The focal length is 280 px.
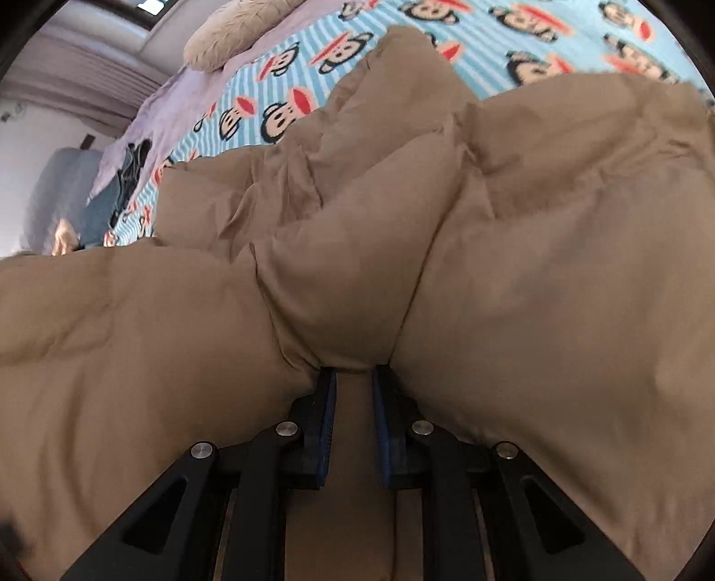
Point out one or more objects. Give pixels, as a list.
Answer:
- blue garment (109, 199)
- beige pillow (232, 30)

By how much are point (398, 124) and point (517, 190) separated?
0.08 meters

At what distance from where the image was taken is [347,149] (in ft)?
0.49

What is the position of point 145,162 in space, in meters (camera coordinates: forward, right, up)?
(0.571, -0.609, 0.381)

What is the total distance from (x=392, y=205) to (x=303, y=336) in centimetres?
6.9

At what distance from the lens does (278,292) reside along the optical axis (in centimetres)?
12.2

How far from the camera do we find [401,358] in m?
0.12

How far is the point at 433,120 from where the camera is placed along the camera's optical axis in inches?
5.63

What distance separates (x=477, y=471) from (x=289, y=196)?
0.530 feet

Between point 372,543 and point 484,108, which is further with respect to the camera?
point 484,108

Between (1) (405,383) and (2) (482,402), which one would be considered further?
(1) (405,383)

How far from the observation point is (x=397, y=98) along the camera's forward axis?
15.1 centimetres

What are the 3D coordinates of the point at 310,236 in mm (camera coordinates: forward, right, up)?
(126, -21, 25)

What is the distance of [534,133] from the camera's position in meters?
0.11

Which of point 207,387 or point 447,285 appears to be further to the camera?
point 447,285

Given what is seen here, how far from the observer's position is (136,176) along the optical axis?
579 millimetres

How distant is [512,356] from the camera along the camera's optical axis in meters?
0.09
